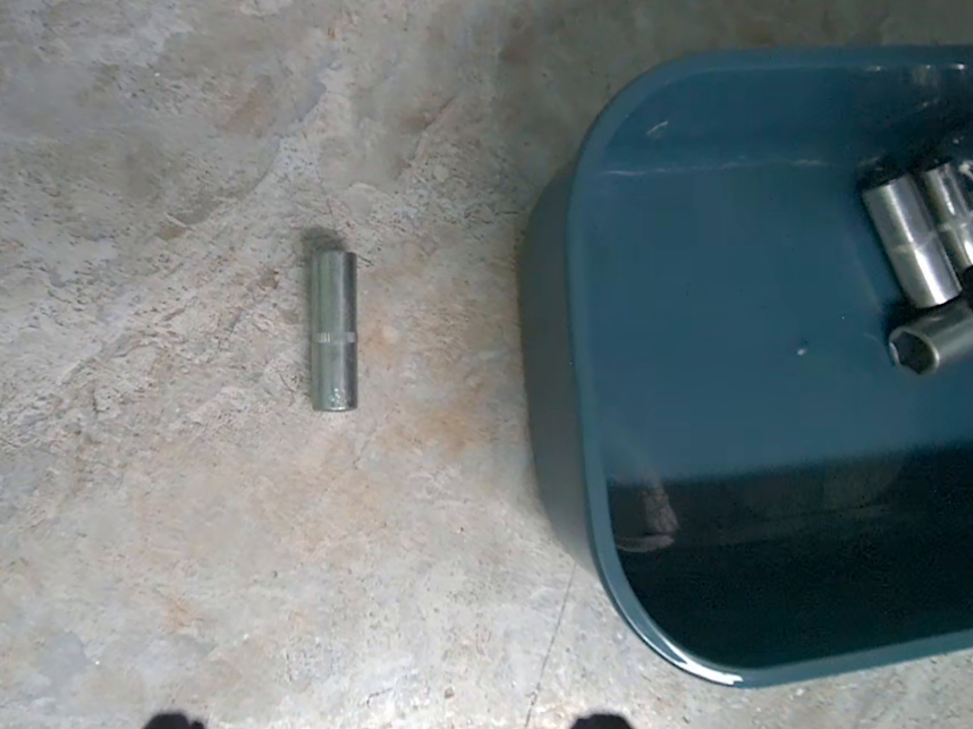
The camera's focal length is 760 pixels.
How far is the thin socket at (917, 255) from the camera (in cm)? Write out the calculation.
Actual size ≈ 4.7 cm
Edges: (885, 182), (938, 304)
Size in the image = √((938 - 885)² + (304 - 182)²) = 133 px
Distance from the camera = focal length · actual size / size in the image = 760 · 4.7 / 133 = 26.9 cm
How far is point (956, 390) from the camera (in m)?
0.295
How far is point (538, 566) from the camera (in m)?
0.262
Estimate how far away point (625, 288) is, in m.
0.271
